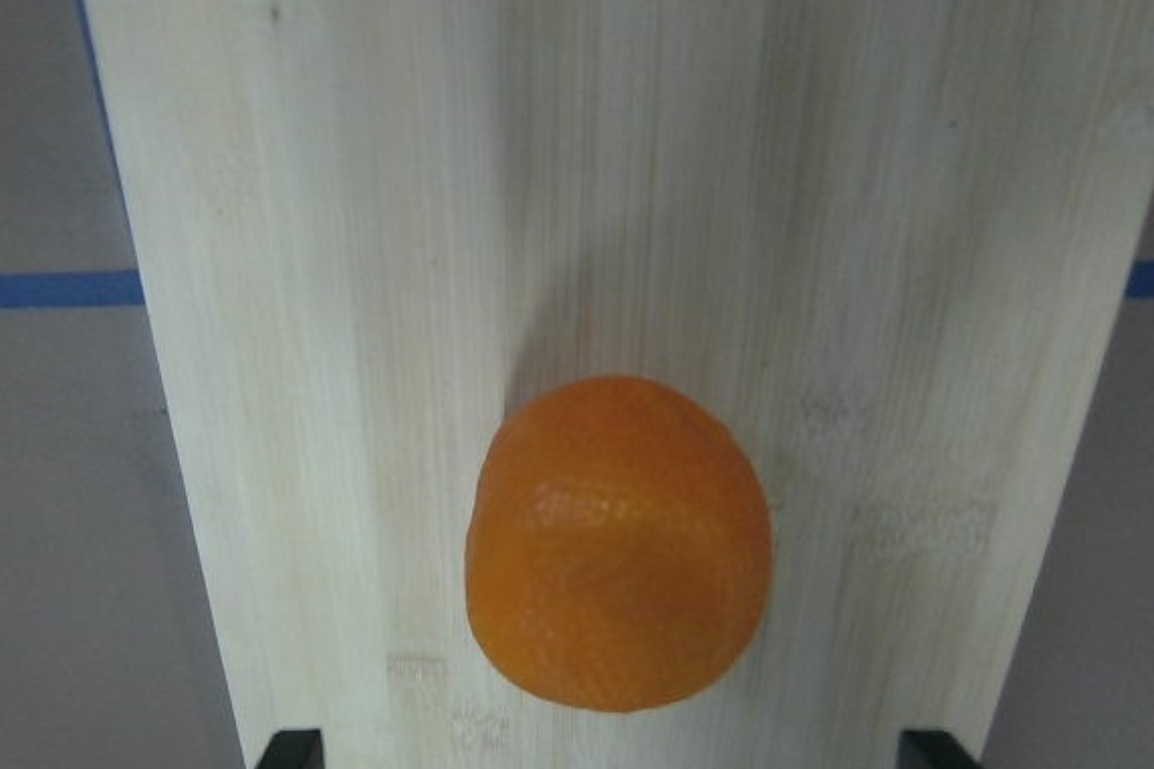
(1) Let's figure out how wide the orange located at column 618, row 558 is.
A. 6.3 centimeters
B. 26.0 centimeters
C. 3.1 centimeters
D. 12.7 centimeters
Solution: A
(2) How far from the camera would you say the orange located at column 618, row 558 is?
A. 54.4 centimeters
B. 18.0 centimeters
C. 31.3 centimeters
D. 10.3 centimeters
Solution: B
